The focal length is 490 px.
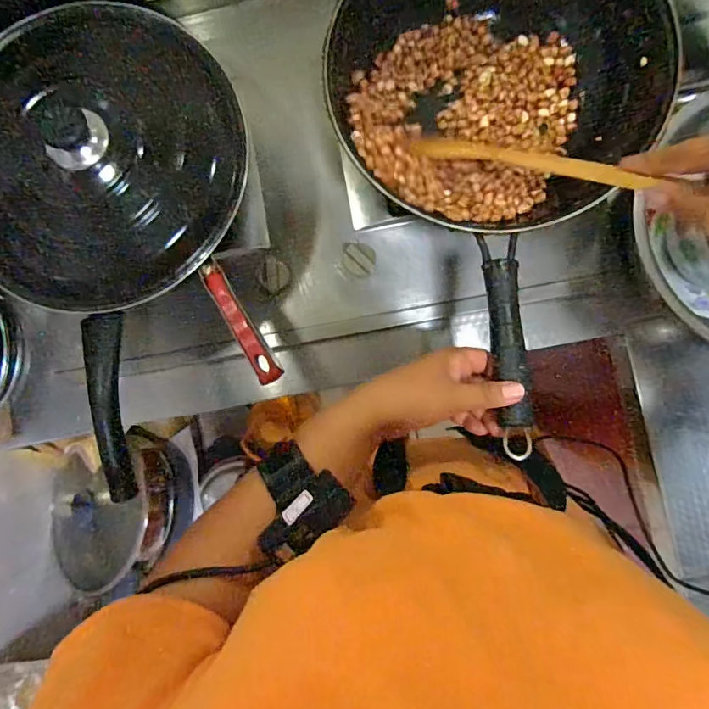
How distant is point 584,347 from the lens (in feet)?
2.102

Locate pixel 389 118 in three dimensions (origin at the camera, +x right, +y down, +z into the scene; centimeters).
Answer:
(3.8, -26.2, 53.4)

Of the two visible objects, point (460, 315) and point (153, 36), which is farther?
point (460, 315)

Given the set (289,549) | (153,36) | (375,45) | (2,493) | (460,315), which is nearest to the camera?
(289,549)

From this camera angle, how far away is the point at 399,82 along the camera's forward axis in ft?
1.749

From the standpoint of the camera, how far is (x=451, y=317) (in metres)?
0.617

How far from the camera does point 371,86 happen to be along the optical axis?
1.718ft

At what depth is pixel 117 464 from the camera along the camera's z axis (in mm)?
441

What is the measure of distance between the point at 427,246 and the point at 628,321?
0.263 metres

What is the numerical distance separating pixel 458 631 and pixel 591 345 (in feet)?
1.550

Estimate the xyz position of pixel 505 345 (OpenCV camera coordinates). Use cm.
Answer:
(12.9, -0.9, 43.0)

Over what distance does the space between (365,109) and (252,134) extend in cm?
19.2

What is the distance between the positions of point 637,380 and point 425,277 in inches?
11.40

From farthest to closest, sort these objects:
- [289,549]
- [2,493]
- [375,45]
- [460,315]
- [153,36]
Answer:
[2,493], [460,315], [375,45], [153,36], [289,549]

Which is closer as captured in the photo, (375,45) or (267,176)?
(375,45)

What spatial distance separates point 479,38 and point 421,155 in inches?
6.62

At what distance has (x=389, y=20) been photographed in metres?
0.518

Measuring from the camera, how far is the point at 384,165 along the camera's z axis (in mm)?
482

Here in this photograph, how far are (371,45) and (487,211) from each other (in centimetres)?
22.4

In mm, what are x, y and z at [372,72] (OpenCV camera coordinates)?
(20, -309, 525)

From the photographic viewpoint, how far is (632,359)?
2.053ft

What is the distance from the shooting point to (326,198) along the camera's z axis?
24.31 inches

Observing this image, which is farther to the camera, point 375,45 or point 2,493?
point 2,493
